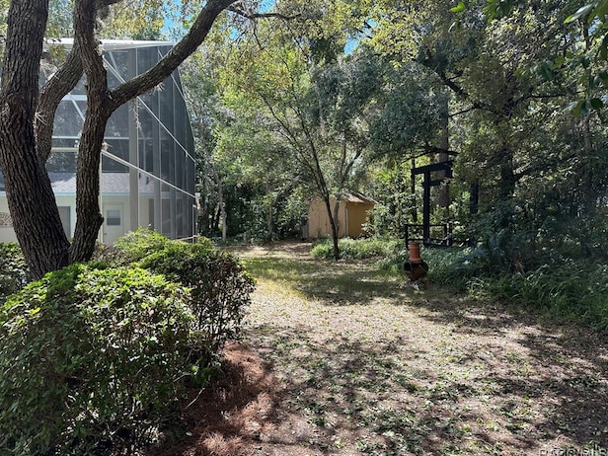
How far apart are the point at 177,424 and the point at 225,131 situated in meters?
13.2

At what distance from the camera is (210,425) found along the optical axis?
2.69m

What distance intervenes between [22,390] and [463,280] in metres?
7.31

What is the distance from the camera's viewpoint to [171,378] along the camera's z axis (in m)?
2.22

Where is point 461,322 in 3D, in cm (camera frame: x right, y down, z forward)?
(216, 129, 551)

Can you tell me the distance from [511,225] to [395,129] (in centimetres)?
355

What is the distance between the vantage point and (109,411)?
201 centimetres

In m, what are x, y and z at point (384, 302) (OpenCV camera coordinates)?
(1.37, 1.27, 6.87)

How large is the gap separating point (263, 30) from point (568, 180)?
588cm

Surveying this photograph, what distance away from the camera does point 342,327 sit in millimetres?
5280

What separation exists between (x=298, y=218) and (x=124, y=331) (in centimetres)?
2098

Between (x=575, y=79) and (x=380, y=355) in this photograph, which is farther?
(x=575, y=79)

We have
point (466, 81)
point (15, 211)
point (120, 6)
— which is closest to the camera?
point (15, 211)

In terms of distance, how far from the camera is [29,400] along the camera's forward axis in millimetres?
1870

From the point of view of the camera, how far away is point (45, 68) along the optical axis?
16.7 feet

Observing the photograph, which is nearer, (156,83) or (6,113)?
(6,113)

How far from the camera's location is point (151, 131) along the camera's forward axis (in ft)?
28.1

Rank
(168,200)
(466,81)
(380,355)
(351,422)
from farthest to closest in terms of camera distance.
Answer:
(168,200) > (466,81) > (380,355) > (351,422)

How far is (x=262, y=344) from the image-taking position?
454 cm

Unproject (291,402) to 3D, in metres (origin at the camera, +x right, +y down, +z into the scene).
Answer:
(-0.10, 1.34, 3.09)

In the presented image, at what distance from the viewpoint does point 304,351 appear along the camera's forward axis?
432 centimetres

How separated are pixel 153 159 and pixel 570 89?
8052mm

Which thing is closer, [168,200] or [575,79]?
[575,79]
